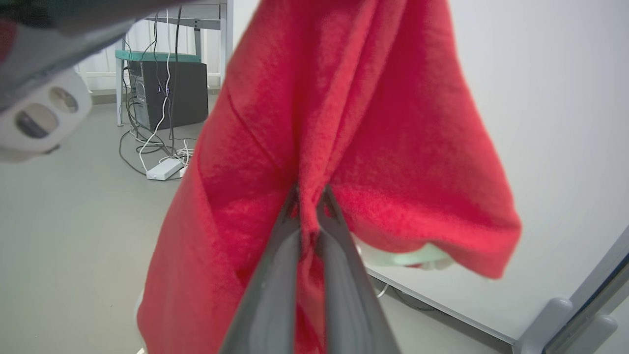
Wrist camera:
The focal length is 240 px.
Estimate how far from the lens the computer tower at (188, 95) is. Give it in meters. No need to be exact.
1.88

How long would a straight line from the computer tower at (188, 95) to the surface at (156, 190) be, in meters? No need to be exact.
1.12

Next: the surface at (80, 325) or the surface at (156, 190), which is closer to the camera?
surface at (80, 325)

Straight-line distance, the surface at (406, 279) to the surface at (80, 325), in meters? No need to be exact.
0.81

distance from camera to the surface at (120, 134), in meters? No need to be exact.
1.56

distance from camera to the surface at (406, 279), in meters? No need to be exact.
0.65

